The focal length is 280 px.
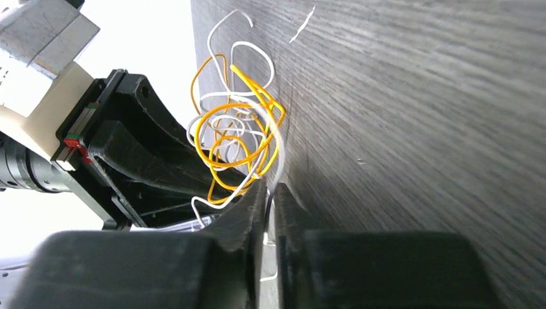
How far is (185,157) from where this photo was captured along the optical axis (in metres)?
0.205

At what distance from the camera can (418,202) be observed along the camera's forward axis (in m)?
0.071

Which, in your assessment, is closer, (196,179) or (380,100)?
(380,100)

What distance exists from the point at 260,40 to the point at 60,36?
9.7 centimetres

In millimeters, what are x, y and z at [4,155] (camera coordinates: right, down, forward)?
(-166, 1, 172)

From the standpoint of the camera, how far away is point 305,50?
0.378 feet

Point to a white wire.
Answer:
[277,138]

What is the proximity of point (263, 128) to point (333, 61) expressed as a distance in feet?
0.282

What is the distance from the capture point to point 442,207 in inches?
2.52

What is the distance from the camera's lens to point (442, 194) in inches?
2.51

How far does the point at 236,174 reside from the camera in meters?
0.214

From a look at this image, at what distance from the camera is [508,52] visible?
0.047m

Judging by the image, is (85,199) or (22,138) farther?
(85,199)

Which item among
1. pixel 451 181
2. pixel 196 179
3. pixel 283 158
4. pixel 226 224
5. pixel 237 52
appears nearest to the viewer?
pixel 451 181

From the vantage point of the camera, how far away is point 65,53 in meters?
0.115

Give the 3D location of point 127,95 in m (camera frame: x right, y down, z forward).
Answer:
(-0.089, -0.036, 0.170)

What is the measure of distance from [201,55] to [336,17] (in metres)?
0.379
